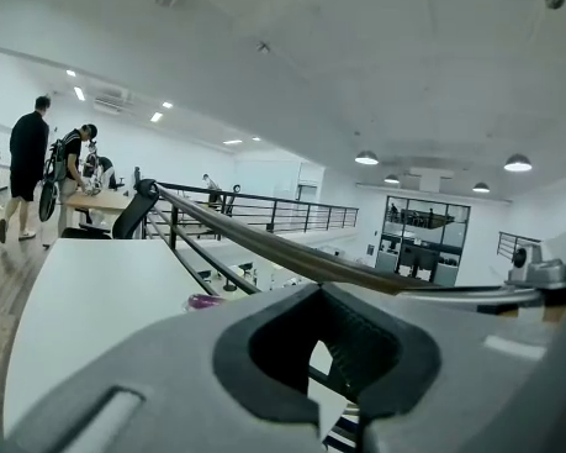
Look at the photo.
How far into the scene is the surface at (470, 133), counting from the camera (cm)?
284.2 centimetres
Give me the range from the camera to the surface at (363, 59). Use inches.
83.8 inches
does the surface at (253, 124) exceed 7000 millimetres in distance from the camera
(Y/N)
N
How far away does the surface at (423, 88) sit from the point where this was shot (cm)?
222.2 centimetres
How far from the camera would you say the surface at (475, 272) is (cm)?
507.5 centimetres
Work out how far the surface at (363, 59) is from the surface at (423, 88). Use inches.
52.3 inches
